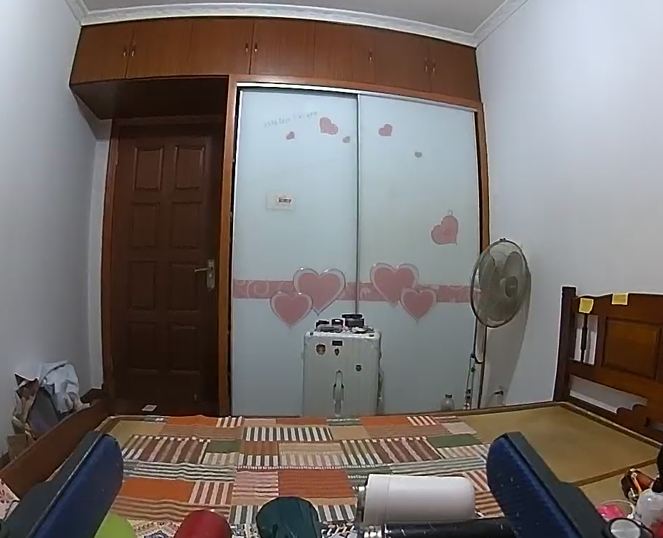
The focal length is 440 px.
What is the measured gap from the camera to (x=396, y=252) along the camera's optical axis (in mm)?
2470

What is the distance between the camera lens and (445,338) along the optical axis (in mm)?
2492

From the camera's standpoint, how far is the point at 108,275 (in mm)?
2758

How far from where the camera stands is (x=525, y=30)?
6.576 ft

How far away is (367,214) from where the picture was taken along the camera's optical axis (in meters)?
2.45

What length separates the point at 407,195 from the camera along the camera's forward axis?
8.174ft

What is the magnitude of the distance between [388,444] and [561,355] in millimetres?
990

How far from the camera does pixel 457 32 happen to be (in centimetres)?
252.8

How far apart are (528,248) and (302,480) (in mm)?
1705

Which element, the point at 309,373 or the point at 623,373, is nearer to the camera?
the point at 623,373

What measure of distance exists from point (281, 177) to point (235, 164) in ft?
0.87

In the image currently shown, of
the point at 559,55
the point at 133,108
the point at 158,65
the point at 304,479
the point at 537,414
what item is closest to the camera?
the point at 304,479

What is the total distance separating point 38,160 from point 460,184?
2.39 metres

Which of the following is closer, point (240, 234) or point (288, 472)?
point (288, 472)

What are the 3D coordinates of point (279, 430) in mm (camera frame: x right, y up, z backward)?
(-171, -542, -1397)

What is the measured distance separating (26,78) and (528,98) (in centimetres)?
254.8

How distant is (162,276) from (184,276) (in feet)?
0.51

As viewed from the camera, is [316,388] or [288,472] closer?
[288,472]

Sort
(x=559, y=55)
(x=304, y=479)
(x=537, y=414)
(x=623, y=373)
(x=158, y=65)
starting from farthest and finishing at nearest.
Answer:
1. (x=158, y=65)
2. (x=559, y=55)
3. (x=537, y=414)
4. (x=623, y=373)
5. (x=304, y=479)

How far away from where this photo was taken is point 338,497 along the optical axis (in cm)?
92.5

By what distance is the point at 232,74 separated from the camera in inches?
91.11

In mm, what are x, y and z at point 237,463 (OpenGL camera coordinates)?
(-253, -527, -1090)

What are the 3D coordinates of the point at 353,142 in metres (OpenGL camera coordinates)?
(0.130, 0.732, -2.456)
